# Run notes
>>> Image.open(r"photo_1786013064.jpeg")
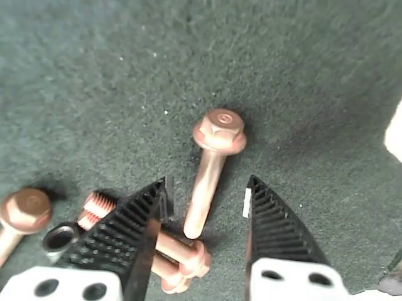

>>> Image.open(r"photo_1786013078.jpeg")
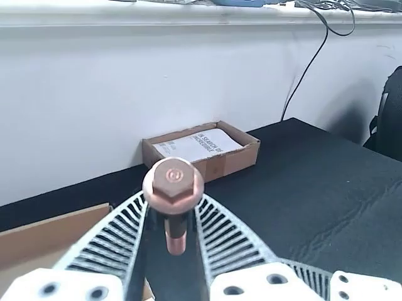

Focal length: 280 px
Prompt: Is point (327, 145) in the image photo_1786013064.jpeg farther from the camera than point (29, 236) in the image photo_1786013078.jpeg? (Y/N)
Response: N.

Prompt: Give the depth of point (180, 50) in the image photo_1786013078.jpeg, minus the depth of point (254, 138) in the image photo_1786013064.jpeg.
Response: 13.7 inches.

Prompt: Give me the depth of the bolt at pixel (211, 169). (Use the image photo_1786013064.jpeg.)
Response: 4.9 inches.

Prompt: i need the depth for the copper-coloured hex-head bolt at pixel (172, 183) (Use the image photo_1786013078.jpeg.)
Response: 3.9 inches.

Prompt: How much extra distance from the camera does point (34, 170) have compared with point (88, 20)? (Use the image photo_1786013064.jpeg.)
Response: 1.4 inches.

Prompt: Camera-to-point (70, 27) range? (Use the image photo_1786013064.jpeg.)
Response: 3.8 inches.

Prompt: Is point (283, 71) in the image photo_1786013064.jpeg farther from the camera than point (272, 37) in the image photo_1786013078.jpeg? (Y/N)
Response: N.

